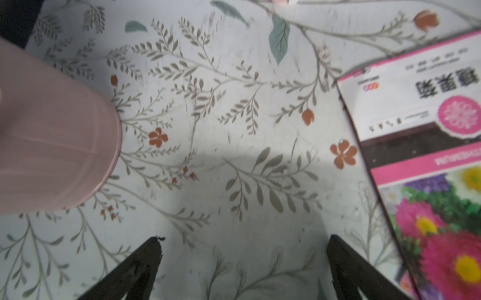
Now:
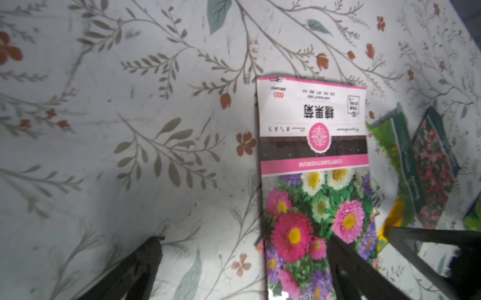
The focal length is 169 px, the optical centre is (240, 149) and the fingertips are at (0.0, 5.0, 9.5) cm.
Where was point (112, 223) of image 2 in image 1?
[235, 252]
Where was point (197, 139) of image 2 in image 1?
[289, 162]
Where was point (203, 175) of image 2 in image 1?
[303, 198]
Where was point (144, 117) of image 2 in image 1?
[241, 155]
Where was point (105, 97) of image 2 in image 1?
[213, 148]
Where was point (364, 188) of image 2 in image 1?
out of view
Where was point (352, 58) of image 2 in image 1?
out of view
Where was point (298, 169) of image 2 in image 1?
[438, 168]
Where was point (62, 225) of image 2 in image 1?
[202, 253]
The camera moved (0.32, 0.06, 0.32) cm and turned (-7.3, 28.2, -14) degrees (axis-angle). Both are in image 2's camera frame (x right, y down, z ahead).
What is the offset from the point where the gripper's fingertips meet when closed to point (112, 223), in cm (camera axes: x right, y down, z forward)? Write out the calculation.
Match in image 1: (235, 252)
Lens distortion: small
With the camera's turn undone = (235, 252) rotated by (7.3, -28.2, 14) degrees = (120, 225)
Disparity in x = 120 − 112 = 8 px, too small to triangulate
Depth by eye ≈ 9.0 cm
Right of the camera ≈ -6.8 cm
Down from the camera ≈ 3.7 cm
Offset = (right, down, depth) − fingertips = (-6.8, 3.7, 9.0) − (0.0, 5.0, 9.5) = (-6.8, -1.3, -0.5) cm
Is that point where the fingertips would close? no
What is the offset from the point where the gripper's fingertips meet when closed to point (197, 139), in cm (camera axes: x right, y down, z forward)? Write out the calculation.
Match in image 1: (289, 162)
Lens distortion: small
With the camera's turn undone = (289, 162) rotated by (7.3, -28.2, 14) degrees = (203, 141)
Disparity in x = 203 − 197 = 6 px, too small to triangulate
Depth by eye ≈ 10.9 cm
Right of the camera = (x − centre x) × depth ÷ focal length = (197 − 240) × 10.9 ÷ 169 = -2.8 cm
Down from the camera = (y − centre y) × depth ÷ focal length = (139 − 149) × 10.9 ÷ 169 = -0.6 cm
Offset = (right, down, depth) − fingertips = (-2.8, -0.6, 10.9) − (0.0, 5.0, 9.5) = (-2.8, -5.6, 1.4) cm
Is that point where the fingertips would close? no
